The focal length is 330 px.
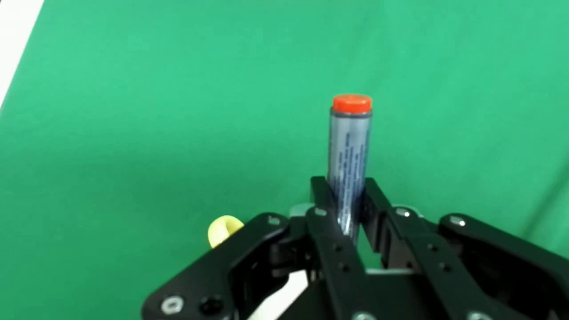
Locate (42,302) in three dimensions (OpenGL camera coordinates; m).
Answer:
(-0.261, -0.150, -0.349)

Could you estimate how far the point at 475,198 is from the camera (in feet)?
0.910

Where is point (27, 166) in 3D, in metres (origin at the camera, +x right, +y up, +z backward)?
(-0.285, -0.005, -0.361)

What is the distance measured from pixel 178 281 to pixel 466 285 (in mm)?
75

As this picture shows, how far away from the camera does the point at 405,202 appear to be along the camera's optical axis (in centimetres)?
28.7

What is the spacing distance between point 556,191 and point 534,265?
0.226 meters

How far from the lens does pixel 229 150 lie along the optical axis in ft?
1.048

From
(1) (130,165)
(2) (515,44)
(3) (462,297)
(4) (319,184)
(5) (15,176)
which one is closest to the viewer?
(3) (462,297)

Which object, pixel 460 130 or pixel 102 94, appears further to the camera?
pixel 102 94

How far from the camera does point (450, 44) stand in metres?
0.290

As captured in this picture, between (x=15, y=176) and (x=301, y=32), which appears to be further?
(x=15, y=176)

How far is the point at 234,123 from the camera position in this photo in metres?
0.320

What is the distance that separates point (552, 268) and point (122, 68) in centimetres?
37.7

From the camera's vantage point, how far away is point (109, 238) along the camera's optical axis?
0.338 m

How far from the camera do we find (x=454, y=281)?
0.269 ft

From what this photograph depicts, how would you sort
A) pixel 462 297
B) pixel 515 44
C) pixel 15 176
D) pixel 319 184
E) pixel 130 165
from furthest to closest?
pixel 15 176 → pixel 130 165 → pixel 515 44 → pixel 319 184 → pixel 462 297

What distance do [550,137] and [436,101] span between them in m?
0.094

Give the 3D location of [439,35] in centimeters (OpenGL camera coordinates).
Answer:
(13.7, 11.2, -29.2)

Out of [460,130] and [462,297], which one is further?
[460,130]

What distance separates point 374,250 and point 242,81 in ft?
0.747

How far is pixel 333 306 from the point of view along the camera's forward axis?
7.4cm

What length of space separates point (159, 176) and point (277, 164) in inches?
4.86

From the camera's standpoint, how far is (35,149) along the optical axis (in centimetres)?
36.0
